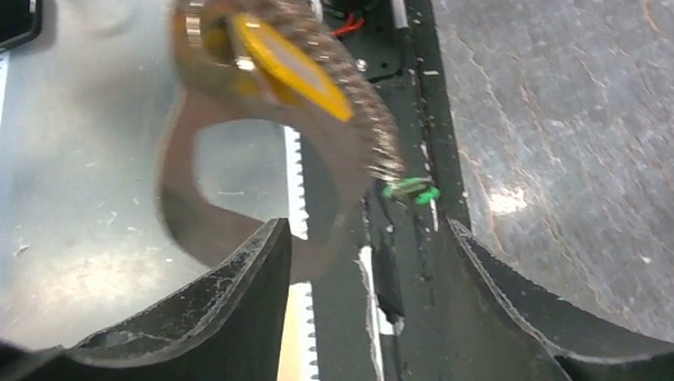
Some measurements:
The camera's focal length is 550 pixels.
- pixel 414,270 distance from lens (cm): 45.2
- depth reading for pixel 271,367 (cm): 11.9
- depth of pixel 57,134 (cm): 60.5
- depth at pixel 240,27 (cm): 12.5
